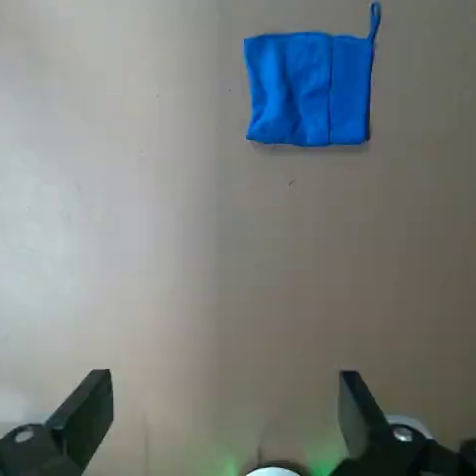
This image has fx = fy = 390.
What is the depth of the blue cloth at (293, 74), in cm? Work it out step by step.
Real size ≈ 16.7 cm
Opposite edges: (248, 76), (369, 73)
Apparent size = √((369 - 248)² + (76 - 73)²) = 121 px
Depth = focal length · real size / apparent size = 390 · 16.7 / 121 = 53.8 cm
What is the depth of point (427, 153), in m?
0.556
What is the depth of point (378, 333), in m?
0.626
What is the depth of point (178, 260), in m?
0.603
